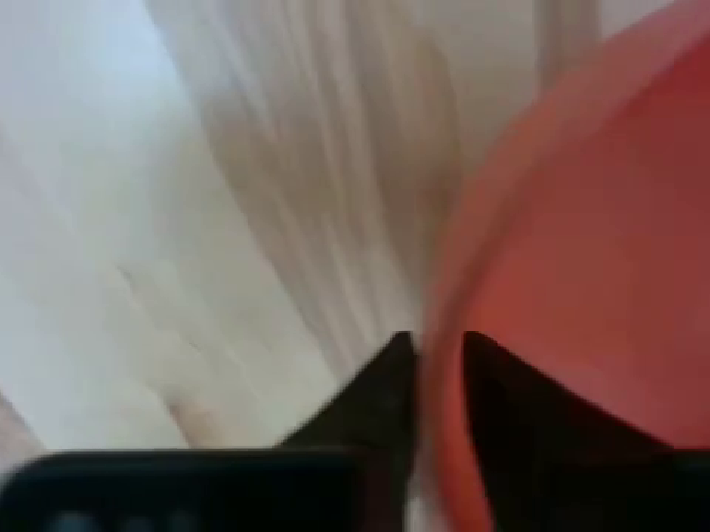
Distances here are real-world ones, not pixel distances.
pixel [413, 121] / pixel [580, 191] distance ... 5.4 cm
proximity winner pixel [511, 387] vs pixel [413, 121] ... pixel [511, 387]
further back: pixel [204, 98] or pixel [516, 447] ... pixel [204, 98]
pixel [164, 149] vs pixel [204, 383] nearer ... pixel [164, 149]
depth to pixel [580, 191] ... 13.8 cm
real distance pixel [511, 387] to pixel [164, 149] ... 11.4 cm
